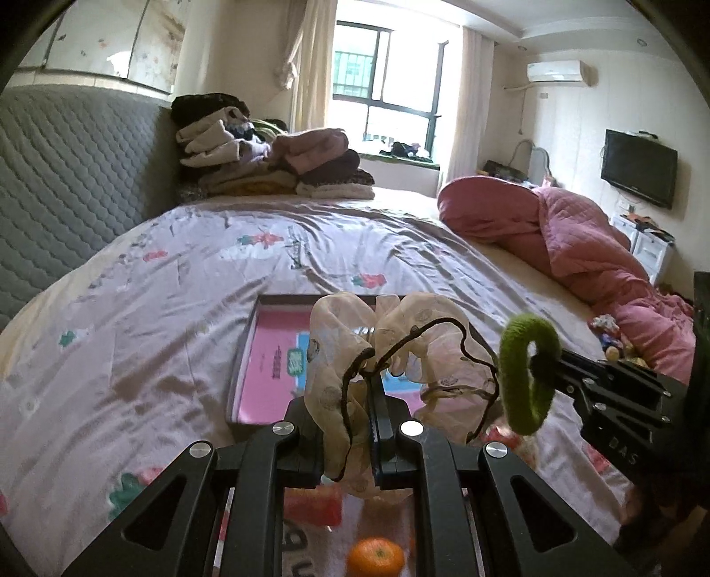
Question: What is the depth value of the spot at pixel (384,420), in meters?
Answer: 0.082 meters.

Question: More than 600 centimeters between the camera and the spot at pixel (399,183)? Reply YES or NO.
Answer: NO.

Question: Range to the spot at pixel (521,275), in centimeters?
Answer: 66.5 centimeters.

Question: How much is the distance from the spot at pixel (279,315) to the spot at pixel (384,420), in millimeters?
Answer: 335 millimeters.

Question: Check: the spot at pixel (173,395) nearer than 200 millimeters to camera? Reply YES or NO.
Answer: NO.

